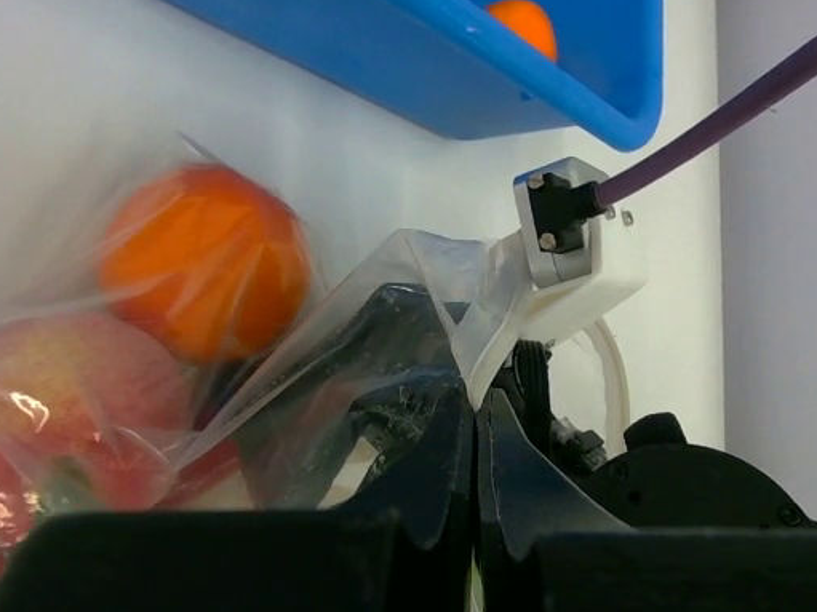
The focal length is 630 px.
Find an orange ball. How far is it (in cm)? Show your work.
Pixel: (205, 264)
Endpoints: (124, 206), (292, 320)
Apparent size = sqrt((292 - 124)^2 + (320 - 206)^2) = 203 px
Actual size: about 7.6 cm
Depth = focal length * actual size / apparent size = 630 * 7.6 / 203 = 23.6 cm
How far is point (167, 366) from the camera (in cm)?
23.4
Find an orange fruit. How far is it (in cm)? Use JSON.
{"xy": [518, 13], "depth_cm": 32.9}
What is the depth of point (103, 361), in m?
0.223
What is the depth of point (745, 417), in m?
0.721
